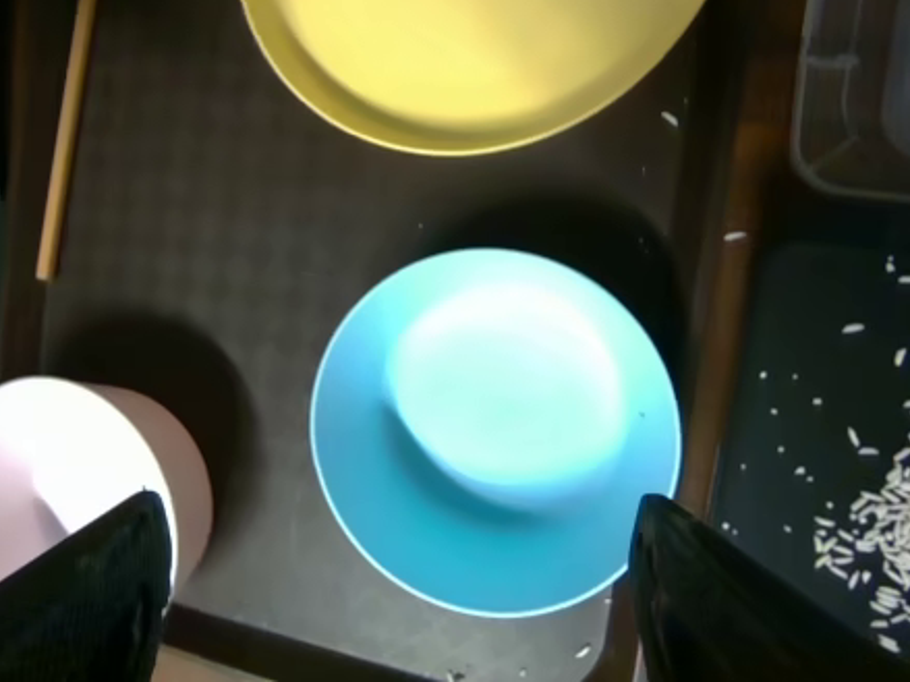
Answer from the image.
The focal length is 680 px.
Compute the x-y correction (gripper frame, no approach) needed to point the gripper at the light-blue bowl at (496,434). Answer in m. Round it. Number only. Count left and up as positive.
-0.04, -0.08

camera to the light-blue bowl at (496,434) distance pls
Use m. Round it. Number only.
0.26

